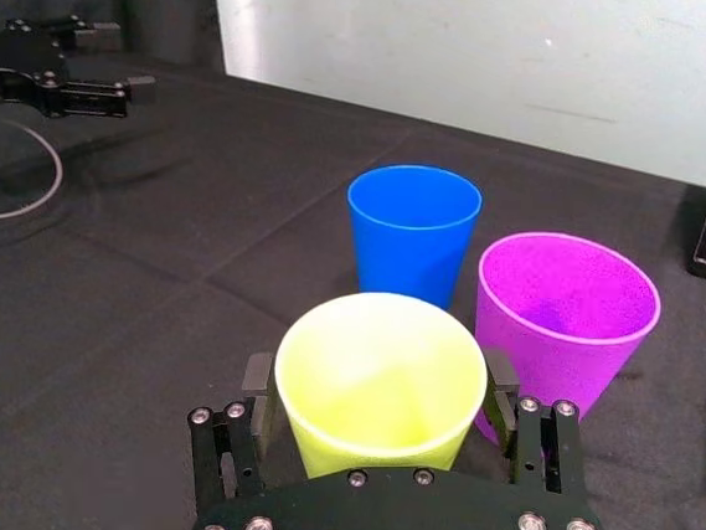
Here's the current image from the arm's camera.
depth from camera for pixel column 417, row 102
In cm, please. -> Somewhere near 83.3 cm.
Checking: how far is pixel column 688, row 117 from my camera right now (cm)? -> I'd say 61.5 cm.
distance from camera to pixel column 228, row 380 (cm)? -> 24.6 cm, roughly.
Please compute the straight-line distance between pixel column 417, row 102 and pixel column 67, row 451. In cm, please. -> My estimate is 75.5 cm.
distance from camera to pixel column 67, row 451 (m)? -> Looks like 0.213 m.
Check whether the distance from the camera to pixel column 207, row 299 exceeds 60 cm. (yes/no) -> no
